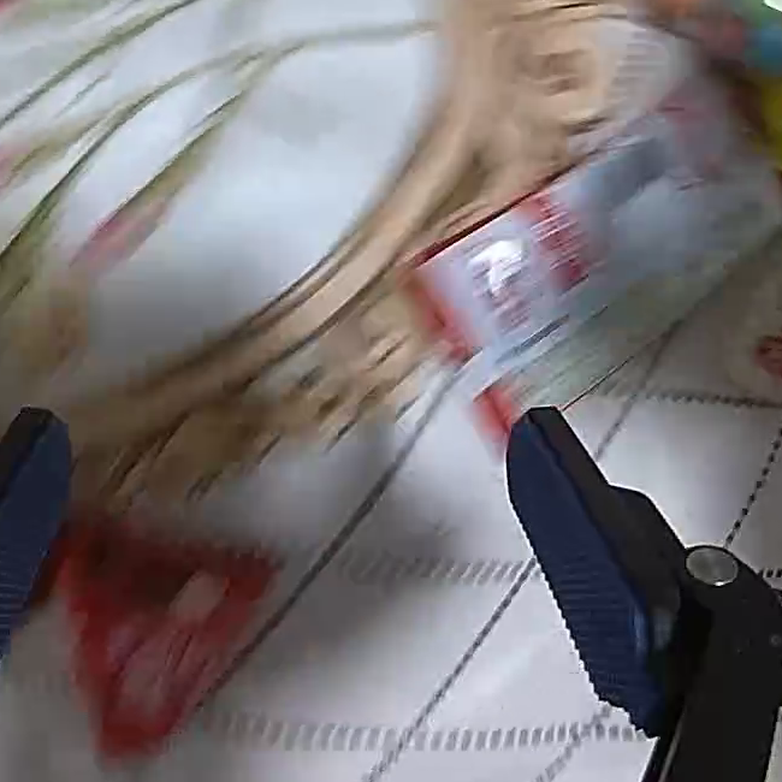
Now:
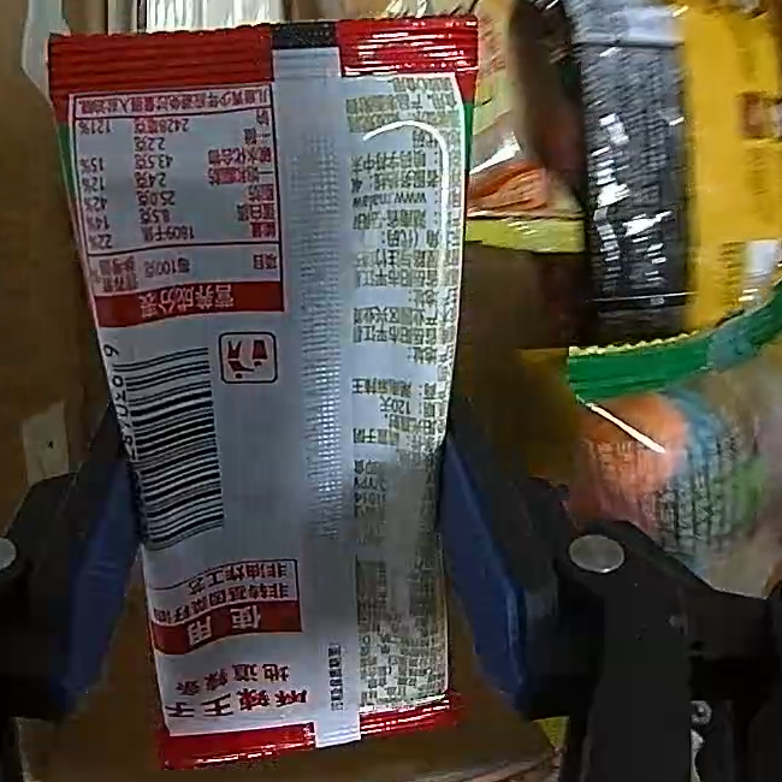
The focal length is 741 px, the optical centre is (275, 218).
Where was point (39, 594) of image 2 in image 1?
on the gripper
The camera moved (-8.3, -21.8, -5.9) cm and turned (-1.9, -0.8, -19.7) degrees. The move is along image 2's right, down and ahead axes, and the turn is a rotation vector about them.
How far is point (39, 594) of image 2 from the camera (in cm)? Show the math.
Match in image 1: it moves with the camera, so can't triangulate
Depth by eye ≈ 7.3 cm
